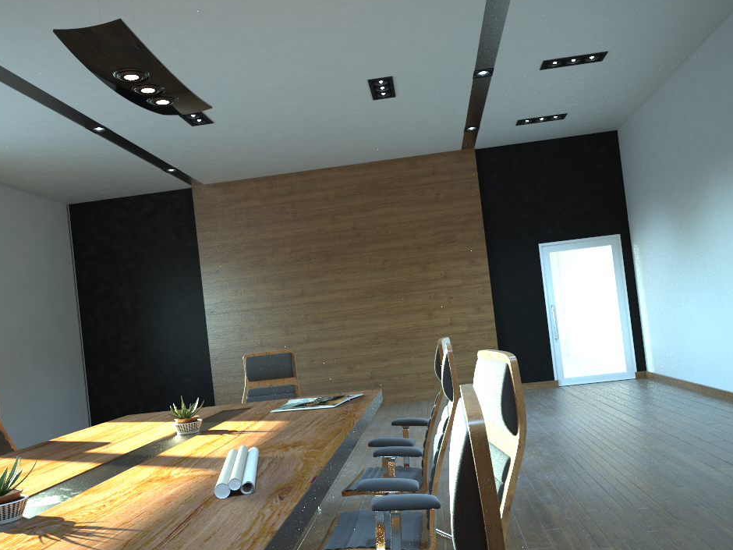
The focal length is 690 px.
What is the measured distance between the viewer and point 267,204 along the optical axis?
10.8 meters

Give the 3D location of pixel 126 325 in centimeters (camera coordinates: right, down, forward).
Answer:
(-383, 81, 1100)

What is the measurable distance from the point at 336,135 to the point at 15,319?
16.5ft

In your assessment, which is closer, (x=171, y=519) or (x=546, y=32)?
(x=171, y=519)

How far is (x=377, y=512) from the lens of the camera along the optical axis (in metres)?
2.41

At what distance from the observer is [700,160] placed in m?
7.52

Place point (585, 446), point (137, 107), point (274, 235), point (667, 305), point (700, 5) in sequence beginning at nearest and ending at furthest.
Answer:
point (585, 446) → point (700, 5) → point (137, 107) → point (667, 305) → point (274, 235)

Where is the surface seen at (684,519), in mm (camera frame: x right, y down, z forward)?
(1711, 1318, 3661)

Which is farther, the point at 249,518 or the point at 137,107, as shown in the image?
the point at 137,107

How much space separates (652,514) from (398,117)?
5878 millimetres

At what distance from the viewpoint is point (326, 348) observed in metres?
10.6

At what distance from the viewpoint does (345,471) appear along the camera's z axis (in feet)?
19.3

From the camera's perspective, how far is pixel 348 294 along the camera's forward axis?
34.7 feet

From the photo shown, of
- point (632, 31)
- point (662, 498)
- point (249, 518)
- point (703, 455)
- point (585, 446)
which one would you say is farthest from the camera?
point (632, 31)

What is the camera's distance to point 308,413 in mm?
3700

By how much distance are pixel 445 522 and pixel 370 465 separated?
1992 millimetres

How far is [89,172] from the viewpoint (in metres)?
9.41

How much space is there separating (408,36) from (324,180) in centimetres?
471

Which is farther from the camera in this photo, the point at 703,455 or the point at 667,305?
the point at 667,305

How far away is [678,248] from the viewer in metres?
8.44

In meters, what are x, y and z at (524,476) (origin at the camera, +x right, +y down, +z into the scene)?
(1.16, 1.48, 5.02)

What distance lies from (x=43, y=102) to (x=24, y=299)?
12.9 feet

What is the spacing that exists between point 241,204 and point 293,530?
9.50 m
